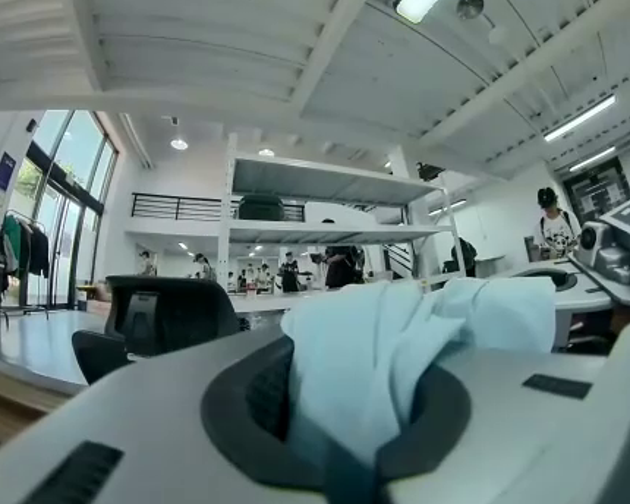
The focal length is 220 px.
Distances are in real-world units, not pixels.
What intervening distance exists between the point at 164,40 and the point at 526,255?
696.6 centimetres

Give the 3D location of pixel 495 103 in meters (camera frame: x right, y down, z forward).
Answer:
(2.134, -1.621, 1.724)

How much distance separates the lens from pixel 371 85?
1.791 metres

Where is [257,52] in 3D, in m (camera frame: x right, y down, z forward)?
(-0.511, -1.624, 1.334)

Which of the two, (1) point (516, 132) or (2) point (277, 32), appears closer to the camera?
(2) point (277, 32)

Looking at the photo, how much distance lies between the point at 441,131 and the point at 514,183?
3315 millimetres

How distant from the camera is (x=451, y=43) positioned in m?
1.197

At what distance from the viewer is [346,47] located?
4.403 feet

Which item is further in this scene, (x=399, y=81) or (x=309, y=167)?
(x=399, y=81)

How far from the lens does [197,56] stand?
1.284 metres

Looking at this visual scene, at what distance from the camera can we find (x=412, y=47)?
1.305 meters

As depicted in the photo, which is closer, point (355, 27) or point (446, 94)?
point (355, 27)

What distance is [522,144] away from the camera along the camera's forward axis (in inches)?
110.72

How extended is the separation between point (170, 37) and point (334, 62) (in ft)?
4.713

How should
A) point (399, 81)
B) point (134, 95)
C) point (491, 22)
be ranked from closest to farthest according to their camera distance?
point (491, 22)
point (134, 95)
point (399, 81)

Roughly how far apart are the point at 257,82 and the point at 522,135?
4.306 metres

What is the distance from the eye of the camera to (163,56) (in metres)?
1.204

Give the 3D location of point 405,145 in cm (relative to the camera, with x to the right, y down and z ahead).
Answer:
(121.6, -138.6, 257.7)

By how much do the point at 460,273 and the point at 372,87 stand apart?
6.709ft

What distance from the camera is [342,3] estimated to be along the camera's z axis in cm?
88.7

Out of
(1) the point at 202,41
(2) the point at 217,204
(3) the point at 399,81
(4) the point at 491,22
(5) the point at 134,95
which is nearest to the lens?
(4) the point at 491,22

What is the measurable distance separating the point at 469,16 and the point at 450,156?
2.628 meters

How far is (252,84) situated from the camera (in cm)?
168.8
